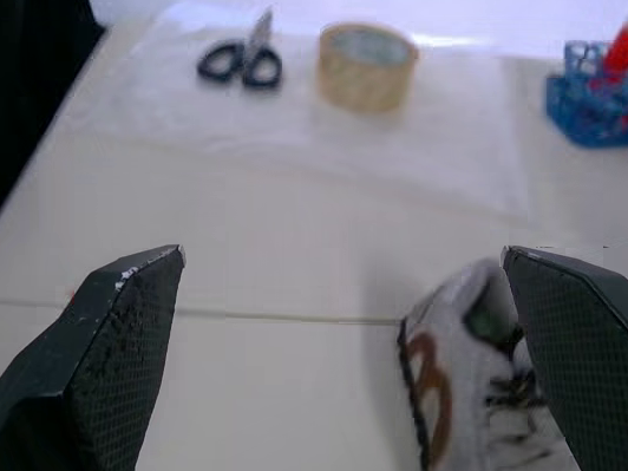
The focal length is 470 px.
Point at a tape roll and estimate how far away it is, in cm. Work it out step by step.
Location: (366, 64)
Opposite edges: (318, 57), (410, 80)
Apparent size = √((410 - 318)² + (80 - 57)²) = 95 px
Real size ≈ 8.6 cm
Depth = focal length · real size / apparent size = 470 · 8.6 / 95 = 42.5 cm
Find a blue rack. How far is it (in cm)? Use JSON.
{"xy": [614, 117], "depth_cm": 41.9}
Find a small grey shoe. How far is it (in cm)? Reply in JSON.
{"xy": [472, 394], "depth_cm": 20.1}
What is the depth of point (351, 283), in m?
0.29
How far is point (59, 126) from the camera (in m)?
0.36
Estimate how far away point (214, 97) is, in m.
0.41
